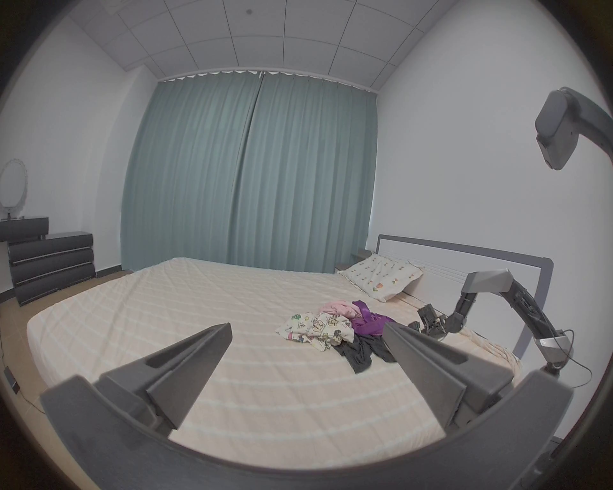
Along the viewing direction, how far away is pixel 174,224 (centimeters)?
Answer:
167.2 cm.
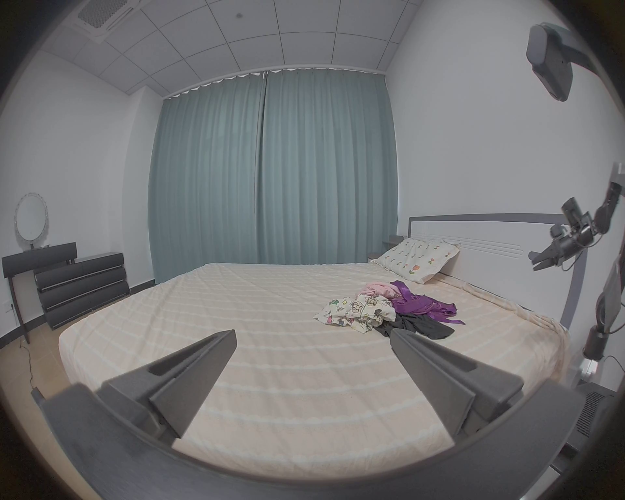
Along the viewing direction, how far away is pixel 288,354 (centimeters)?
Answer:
43.7 cm.
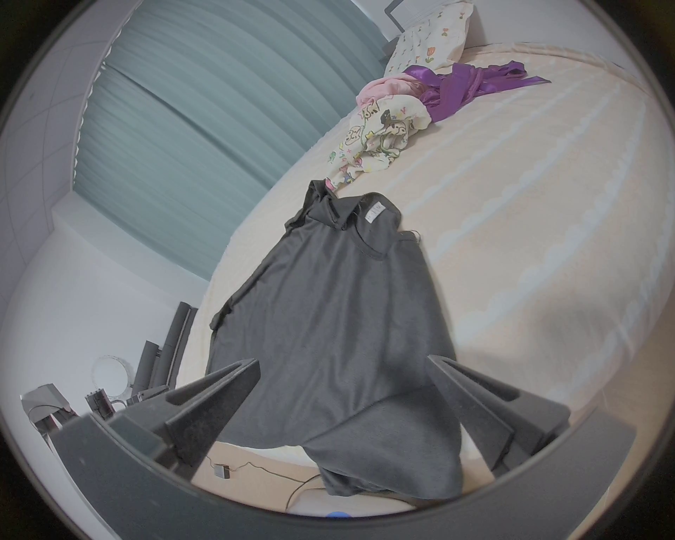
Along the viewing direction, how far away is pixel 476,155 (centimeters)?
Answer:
17.3 cm.
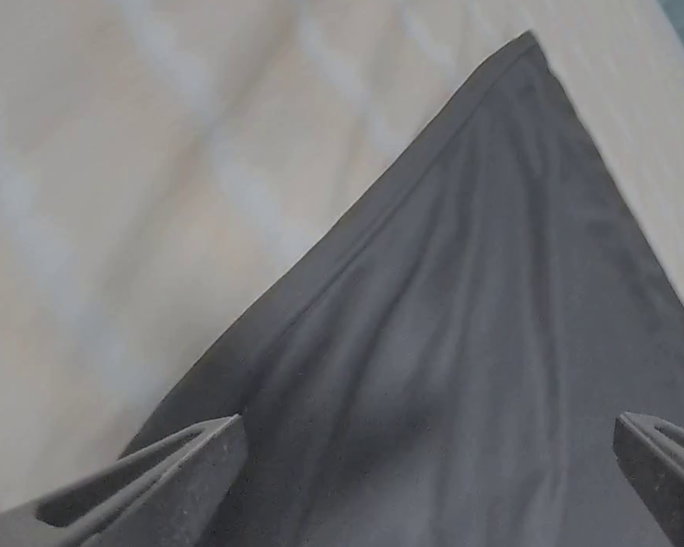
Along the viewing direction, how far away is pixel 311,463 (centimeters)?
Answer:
14.5 cm.
